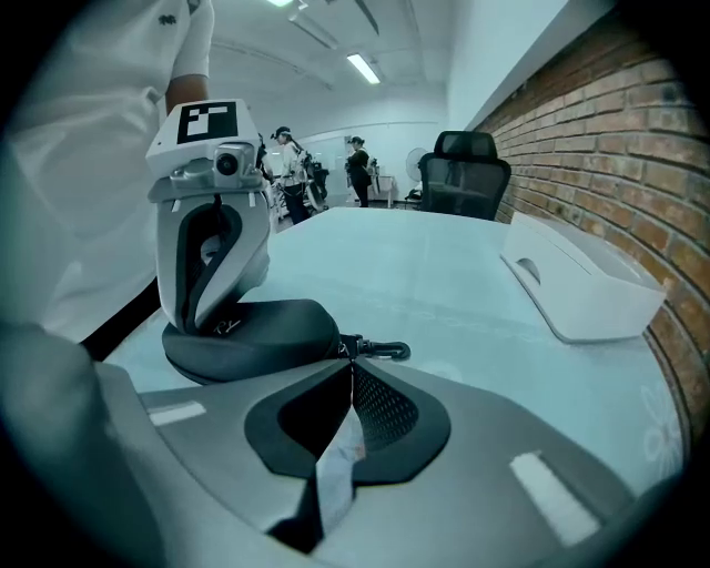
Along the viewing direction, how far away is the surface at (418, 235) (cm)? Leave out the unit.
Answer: 34.4
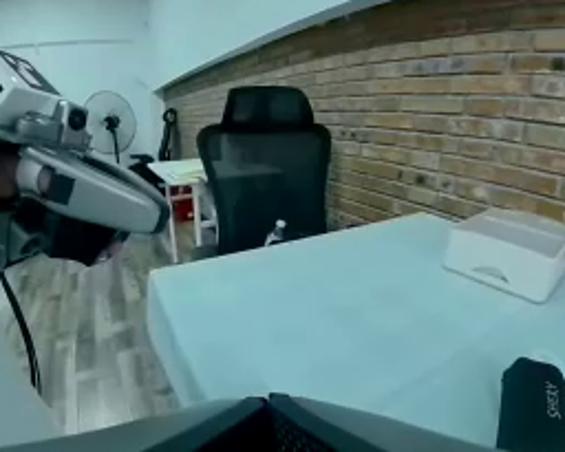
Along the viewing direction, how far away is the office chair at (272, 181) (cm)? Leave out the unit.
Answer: 121.8
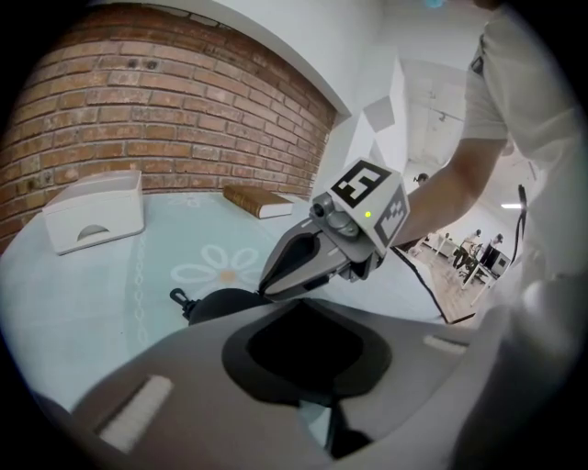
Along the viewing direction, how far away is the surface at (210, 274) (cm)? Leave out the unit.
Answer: 17.3
